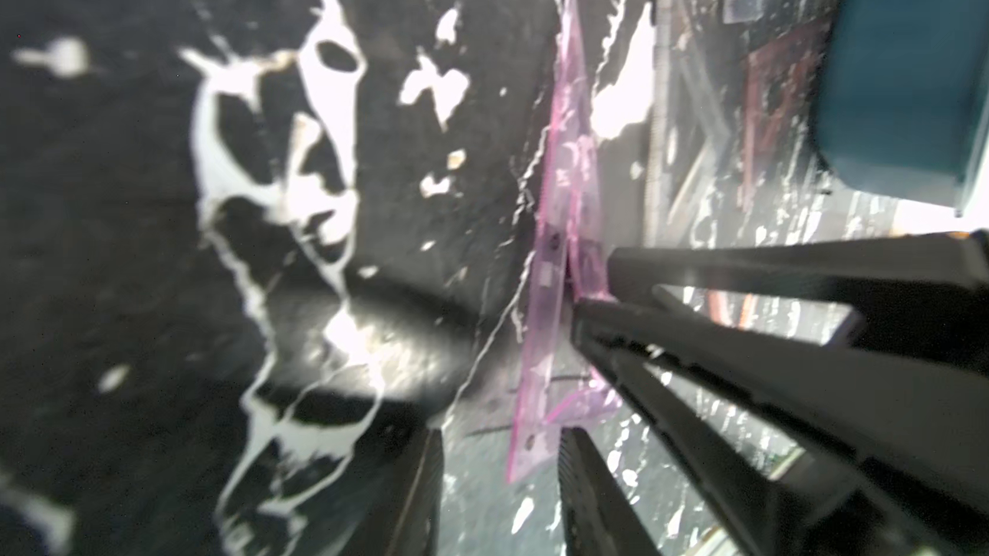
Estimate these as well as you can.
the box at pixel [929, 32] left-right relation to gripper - Right
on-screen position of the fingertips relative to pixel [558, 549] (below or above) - Above
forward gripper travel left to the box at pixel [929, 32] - 13.9 centimeters
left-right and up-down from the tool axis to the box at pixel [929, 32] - 19.9 centimeters to the right; 8.0 centimeters up
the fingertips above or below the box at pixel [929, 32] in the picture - Below
